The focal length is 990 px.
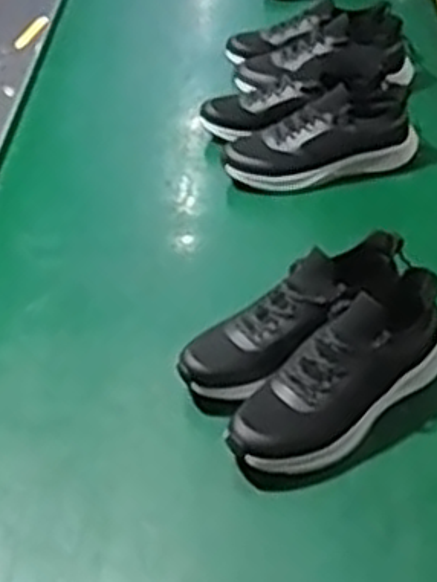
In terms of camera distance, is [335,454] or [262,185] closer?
[335,454]

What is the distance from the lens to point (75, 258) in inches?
56.56

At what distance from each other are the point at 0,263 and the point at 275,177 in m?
0.42

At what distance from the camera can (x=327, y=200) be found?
57.74 inches

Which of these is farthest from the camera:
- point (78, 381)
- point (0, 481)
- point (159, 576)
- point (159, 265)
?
point (159, 265)

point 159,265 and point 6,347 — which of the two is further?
point 159,265

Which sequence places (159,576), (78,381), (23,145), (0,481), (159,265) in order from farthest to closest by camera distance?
(23,145) > (159,265) > (78,381) > (0,481) > (159,576)

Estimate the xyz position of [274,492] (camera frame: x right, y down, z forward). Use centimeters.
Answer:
(5.9, 21.1, 104.8)

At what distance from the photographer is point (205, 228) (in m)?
1.50

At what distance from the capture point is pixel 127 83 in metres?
1.83

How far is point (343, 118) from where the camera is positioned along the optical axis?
1.47m

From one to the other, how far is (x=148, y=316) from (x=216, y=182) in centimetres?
32.0

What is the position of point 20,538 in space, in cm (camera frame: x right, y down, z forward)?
(-20.0, 25.0, 103.0)

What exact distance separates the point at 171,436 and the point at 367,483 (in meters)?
0.23

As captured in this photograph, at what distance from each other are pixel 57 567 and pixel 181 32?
129.2 cm

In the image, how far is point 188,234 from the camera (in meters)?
1.49

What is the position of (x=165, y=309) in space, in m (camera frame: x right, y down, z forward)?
(-0.070, 0.024, 1.343)

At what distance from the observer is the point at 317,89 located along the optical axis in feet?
4.95

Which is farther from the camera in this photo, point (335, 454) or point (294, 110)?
point (294, 110)

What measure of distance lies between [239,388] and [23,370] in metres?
0.28

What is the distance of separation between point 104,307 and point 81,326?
0.155ft

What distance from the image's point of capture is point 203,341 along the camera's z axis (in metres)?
1.17

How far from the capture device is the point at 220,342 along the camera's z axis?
45.59 inches
